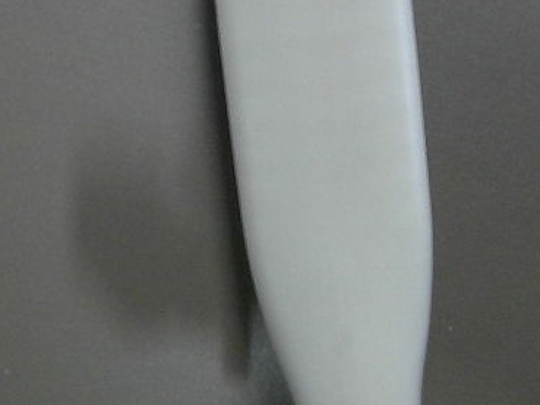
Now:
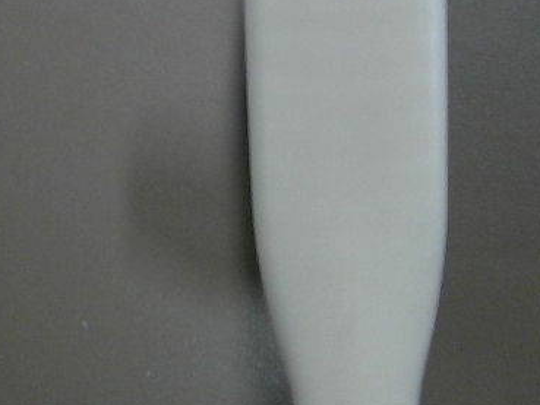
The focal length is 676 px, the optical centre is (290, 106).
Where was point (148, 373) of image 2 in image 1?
out of view
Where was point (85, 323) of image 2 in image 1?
out of view
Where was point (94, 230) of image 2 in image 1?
out of view
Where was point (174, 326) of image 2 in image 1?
[22, 315]
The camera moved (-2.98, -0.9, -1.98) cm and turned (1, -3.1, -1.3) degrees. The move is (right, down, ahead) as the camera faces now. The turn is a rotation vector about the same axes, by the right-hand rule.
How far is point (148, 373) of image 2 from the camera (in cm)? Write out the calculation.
Same point in image 1: out of view, so can't triangulate
Depth by eye: about 21.4 cm
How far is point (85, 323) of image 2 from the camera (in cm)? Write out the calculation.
Same point in image 1: out of view, so can't triangulate
Depth by eye: about 21.5 cm
